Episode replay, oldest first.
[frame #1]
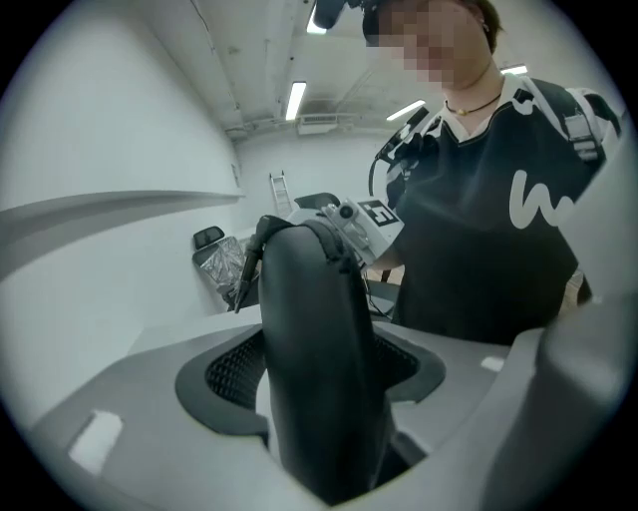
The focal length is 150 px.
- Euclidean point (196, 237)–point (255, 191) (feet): 8.6
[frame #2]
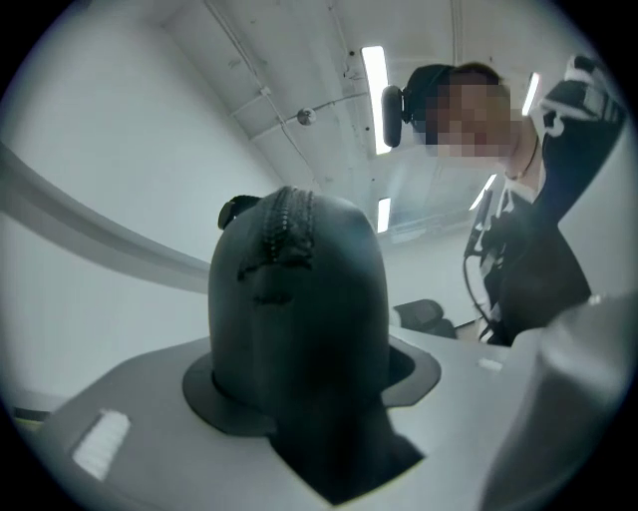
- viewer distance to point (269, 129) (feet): 4.5
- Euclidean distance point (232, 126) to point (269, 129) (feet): 1.4
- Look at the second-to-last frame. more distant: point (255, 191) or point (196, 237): point (255, 191)
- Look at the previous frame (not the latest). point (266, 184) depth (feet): 11.9
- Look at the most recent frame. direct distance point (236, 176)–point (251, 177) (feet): 0.7
